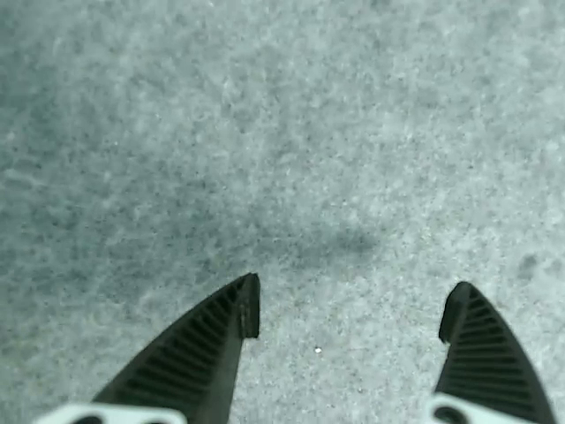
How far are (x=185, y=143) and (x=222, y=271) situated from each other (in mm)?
46

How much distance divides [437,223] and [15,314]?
15.3 centimetres

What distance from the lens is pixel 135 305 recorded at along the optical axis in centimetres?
14.1

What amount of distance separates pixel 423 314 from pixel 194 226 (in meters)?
0.09

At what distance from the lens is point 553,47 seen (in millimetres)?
135

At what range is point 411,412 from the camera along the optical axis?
0.15m

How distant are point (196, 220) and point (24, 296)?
0.07m

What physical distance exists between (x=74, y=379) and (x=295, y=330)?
0.269ft

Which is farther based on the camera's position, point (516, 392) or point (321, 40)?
point (321, 40)

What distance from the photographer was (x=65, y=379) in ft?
0.47

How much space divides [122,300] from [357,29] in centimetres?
12.3

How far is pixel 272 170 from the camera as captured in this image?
0.14 meters

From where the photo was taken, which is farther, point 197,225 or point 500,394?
point 197,225

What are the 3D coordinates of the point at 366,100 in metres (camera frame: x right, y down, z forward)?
(0.025, -0.038, 0.134)

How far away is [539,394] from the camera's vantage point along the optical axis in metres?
0.08

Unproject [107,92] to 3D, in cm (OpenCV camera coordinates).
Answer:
(-6.0, -3.9, 12.9)

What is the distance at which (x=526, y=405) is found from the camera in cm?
7.5

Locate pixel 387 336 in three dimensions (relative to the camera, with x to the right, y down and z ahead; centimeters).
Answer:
(3.6, 4.6, 14.9)

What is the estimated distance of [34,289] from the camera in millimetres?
138

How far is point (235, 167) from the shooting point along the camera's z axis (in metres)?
0.14

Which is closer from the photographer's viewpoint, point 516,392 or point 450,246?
point 516,392
